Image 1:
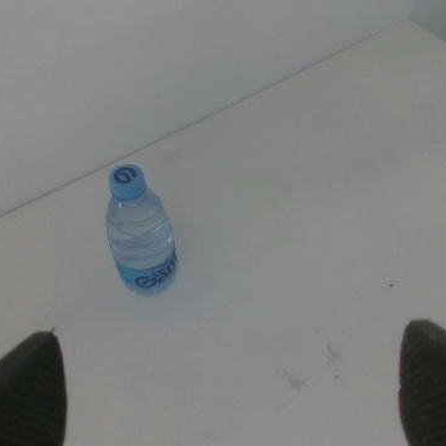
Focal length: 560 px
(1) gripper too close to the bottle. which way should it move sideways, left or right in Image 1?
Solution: right
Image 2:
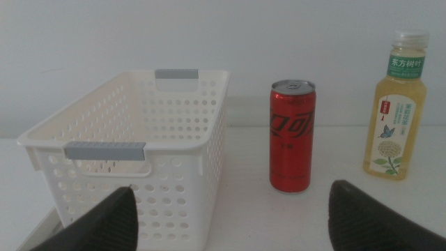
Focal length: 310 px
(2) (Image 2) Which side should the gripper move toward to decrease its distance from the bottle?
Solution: right
